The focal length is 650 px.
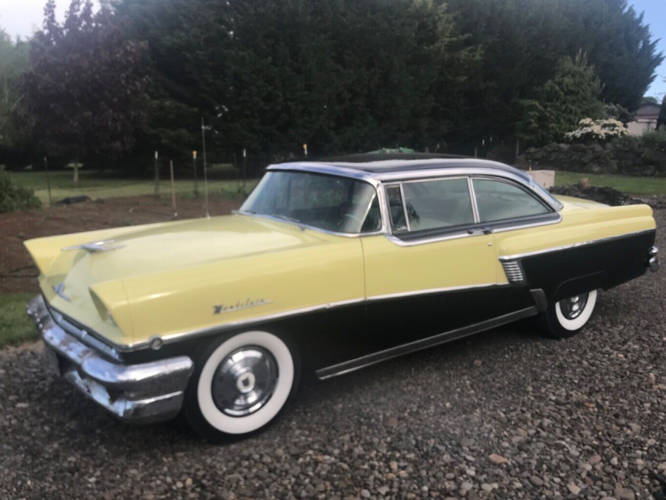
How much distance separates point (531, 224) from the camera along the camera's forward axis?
456 cm

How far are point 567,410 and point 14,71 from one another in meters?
36.0

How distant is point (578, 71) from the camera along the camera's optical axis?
26980 millimetres

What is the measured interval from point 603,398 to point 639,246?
1805 mm

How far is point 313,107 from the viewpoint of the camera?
21.3 meters

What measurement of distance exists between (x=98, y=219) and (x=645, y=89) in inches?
1406

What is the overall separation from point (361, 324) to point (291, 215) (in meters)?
1.01

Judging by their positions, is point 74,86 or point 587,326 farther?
point 74,86

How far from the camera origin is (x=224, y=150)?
21351mm

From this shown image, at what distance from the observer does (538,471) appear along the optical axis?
3.05 metres

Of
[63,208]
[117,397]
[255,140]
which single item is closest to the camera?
[117,397]

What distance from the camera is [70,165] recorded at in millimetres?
27355

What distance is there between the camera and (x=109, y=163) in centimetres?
2402

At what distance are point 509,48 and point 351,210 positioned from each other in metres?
27.4

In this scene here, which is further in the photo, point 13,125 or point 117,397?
point 13,125

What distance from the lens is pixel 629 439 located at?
3344 millimetres

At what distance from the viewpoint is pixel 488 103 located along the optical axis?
29002mm

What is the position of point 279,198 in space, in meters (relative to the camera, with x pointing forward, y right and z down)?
(4.47, -0.37, -0.35)

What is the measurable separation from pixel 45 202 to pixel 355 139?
11.5 meters

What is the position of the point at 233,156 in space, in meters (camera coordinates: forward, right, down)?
(20.99, -3.21, -3.03)

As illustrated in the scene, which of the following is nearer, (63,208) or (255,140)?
(63,208)

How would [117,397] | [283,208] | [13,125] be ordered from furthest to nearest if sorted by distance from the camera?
[13,125] → [283,208] → [117,397]

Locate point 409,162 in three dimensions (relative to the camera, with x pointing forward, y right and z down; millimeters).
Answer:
(4394, 521, -593)
